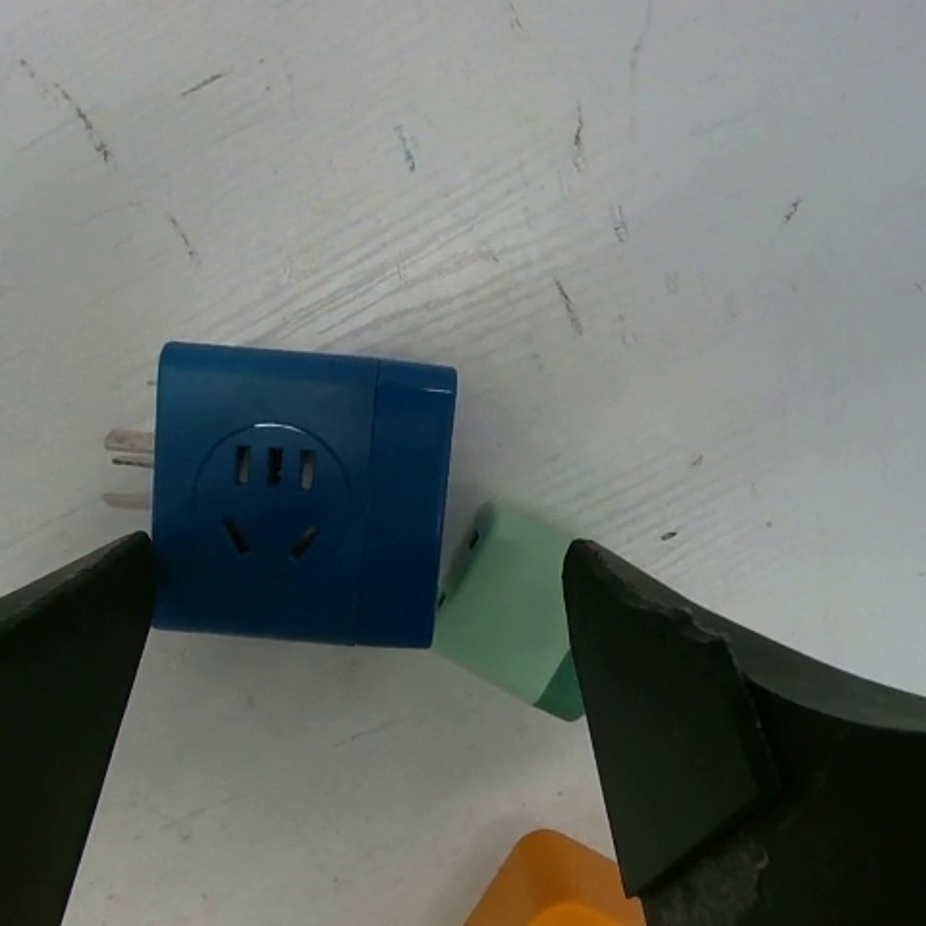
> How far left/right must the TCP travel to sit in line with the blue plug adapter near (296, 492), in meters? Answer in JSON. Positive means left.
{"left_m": 0.012}
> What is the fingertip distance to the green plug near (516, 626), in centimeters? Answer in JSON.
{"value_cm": 5.8}
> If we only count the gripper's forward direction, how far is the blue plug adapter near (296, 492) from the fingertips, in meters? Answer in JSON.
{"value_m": 0.010}
